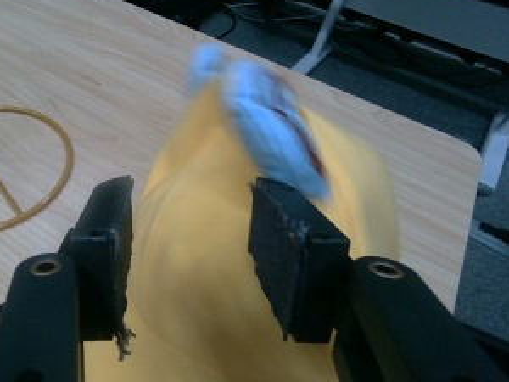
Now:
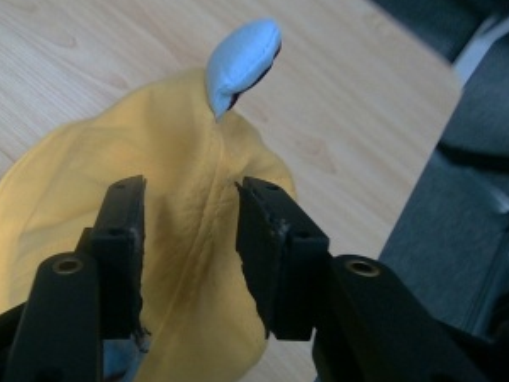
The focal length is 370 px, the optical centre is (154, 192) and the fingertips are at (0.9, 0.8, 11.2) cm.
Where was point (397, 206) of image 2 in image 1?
[455, 256]
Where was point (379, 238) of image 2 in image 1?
[447, 287]
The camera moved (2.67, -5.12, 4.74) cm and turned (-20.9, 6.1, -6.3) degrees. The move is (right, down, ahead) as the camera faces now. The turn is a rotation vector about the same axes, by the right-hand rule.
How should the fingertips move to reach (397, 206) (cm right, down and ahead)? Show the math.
Same point in image 1: (455, 256)
Lens distortion: small
Corrected for the turn = (455, 256) rotated by (20.9, -6.1, 6.3) degrees = (391, 148)
Shift in y = 148 - 206 = -58 px
Pixels from centre = 148 - 192 = -44 px
Depth = (focal length * move down - pixels from centre * move ahead) / shift = (370 * (-5.12) - (-44) * 4.74) / (-58) = (-1894.4 - (-208.56)) / (-58) = -1685.84 / (-58) = 29.1 cm
Right of the camera ≈ 19.4 cm
Down from the camera ≈ 1.1 cm
Offset = (right, down, depth) - fingertips = (19.4, 1.1, 29.1) - (0.9, 0.8, 11.2) = (18.5, 0.3, 17.9) cm
Would the fingertips close on that exact spot? no
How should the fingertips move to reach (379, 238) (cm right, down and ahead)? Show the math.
Same point in image 1: (447, 287)
Lens distortion: small
Corrected for the turn = (447, 287) rotated by (20.9, -6.1, 6.3) degrees = (375, 174)
Shift in y = 174 - 238 = -64 px
Pixels from centre = 174 - 192 = -18 px
Depth = (focal length * move down - pixels from centre * move ahead) / shift = (370 * (-5.12) - (-18) * 4.74) / (-64) = (-1894.4 - (-85.32)) / (-64) = -1809.08 / (-64) = 28.3 cm
Right of the camera = (x - centre x) * depth / focal length = (379 - 154) * 28.3 / 370 = 17.2 cm
Down from the camera = (y - centre y) * depth / focal length = (238 - 192) * 28.3 / 370 = 3.5 cm
Offset = (right, down, depth) - fingertips = (17.2, 3.5, 28.3) - (0.9, 0.8, 11.2) = (16.3, 2.7, 17.1) cm
Would the fingertips close on that exact spot? no
